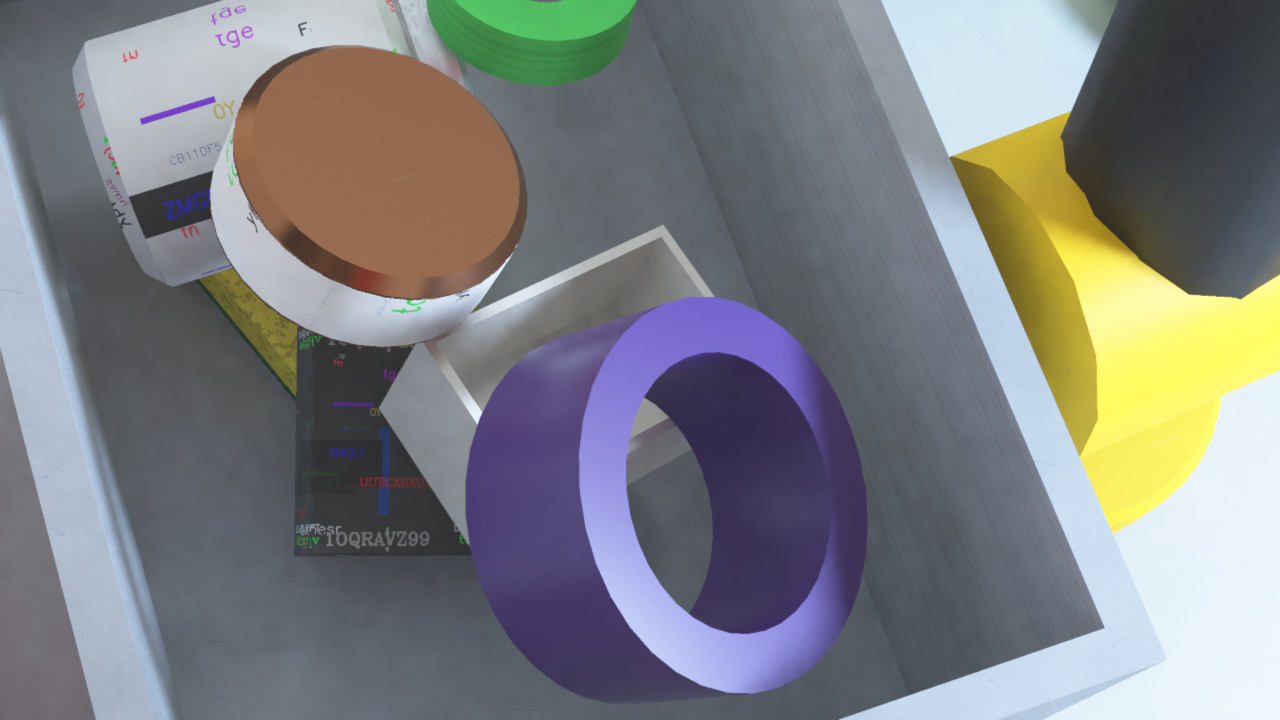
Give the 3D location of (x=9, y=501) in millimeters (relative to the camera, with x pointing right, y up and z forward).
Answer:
(-212, -48, 621)

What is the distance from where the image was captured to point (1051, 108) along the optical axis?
2.406 feet

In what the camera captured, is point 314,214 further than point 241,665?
No

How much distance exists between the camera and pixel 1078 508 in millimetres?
491

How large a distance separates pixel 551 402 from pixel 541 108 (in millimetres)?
243

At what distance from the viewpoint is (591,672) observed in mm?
488

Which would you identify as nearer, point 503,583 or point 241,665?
point 503,583

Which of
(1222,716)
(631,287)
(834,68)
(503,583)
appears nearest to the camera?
(503,583)

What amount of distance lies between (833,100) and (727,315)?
9.1 cm

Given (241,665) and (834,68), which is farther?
(241,665)

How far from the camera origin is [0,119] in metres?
0.519

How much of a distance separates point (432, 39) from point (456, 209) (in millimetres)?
76

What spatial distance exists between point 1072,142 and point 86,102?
29.0 centimetres

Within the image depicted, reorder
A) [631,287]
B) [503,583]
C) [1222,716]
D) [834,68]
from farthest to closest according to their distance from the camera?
[1222,716] > [631,287] > [834,68] > [503,583]

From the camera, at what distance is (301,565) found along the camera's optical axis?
62.5 centimetres

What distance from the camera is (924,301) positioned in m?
0.535

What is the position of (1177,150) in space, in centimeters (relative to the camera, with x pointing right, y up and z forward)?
(14.0, 5.5, 48.2)

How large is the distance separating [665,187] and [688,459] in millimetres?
107

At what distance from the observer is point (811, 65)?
1.864 ft

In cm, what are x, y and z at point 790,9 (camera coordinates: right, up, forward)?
(4.7, 10.8, 57.2)

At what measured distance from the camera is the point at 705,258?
27.00 inches

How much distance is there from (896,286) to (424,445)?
15.0 centimetres

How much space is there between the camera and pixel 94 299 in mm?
647
